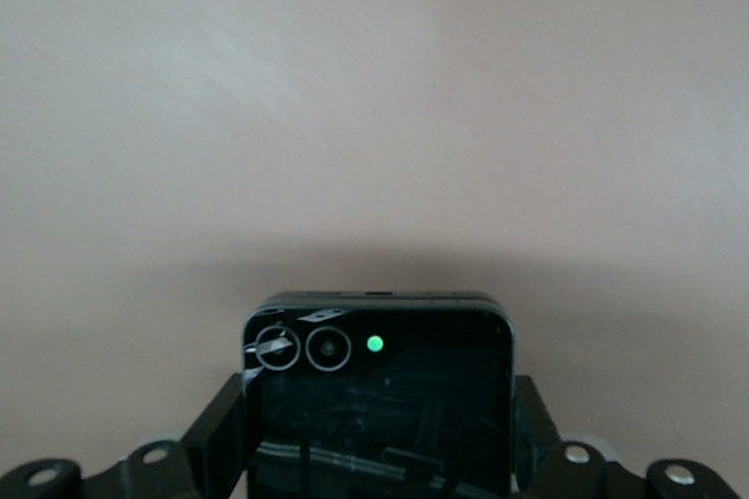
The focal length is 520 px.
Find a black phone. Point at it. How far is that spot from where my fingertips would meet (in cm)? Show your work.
Where the fingertips would meet: at (381, 394), depth ~ 16.4 cm
Black phone: at (378, 392), depth ~ 13.5 cm
Forward = object depth - fingertip depth = 13.5 - 16.4 = -2.9 cm
Right of the fingertips ~ 0.1 cm
Down from the fingertips ~ -1.2 cm
Total distance = sqrt(forward**2 + right**2 + down**2) = sqrt((-2.9)**2 + 0.1**2 + (-1.2)**2) = 3.1 cm
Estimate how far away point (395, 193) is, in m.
0.220
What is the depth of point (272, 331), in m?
0.135
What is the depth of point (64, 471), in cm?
10.3
